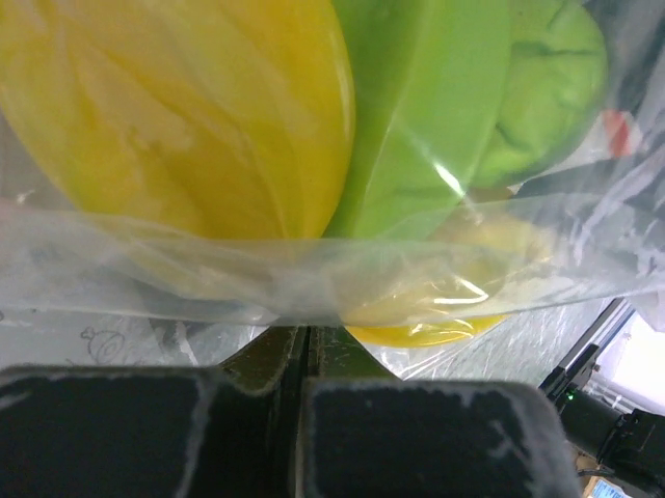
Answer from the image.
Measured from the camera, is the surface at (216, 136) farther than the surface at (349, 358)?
Yep
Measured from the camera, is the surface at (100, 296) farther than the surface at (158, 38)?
Yep
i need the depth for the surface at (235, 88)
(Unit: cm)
The camera is separated from the surface at (235, 88) by 10.9 centimeters.
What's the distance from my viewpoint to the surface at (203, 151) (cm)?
Measured from the camera, the surface at (203, 151) is 11.1 centimeters away.
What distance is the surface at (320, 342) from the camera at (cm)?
The distance from the camera to the surface at (320, 342) is 9.6 centimeters.
